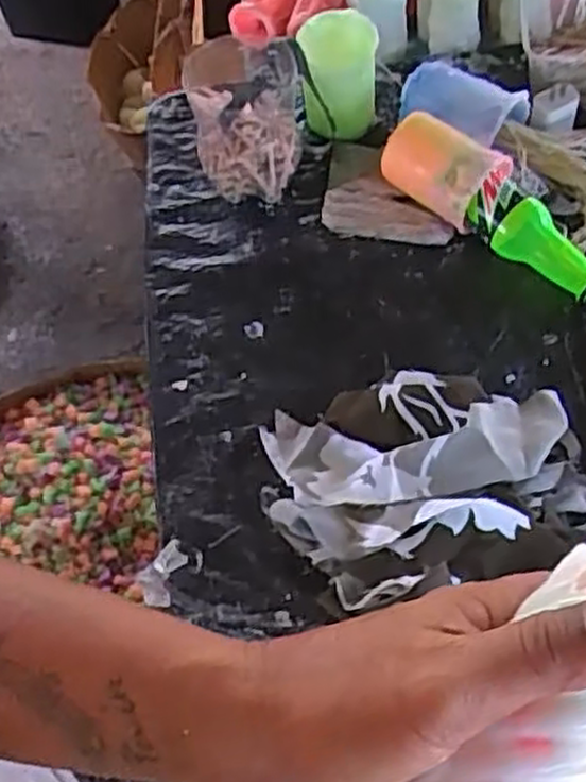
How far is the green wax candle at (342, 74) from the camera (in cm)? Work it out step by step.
Opposite edges: (339, 9), (338, 139)
Real size ≈ 12.3 cm
Size in pixels = √((339 - 338)² + (139 - 9)²) = 130 px
Focal length ≈ 840 px
Distance = focal length · real size / size in pixels = 840 · 12.3 / 130 = 79.5 cm
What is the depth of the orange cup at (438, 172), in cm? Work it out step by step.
Opposite edges: (386, 141), (495, 200)
Real size ≈ 10.9 cm
Size in pixels = √((495 - 386)² + (200 - 141)²) = 124 px
Distance = focal length · real size / size in pixels = 840 · 10.9 / 124 = 73.8 cm
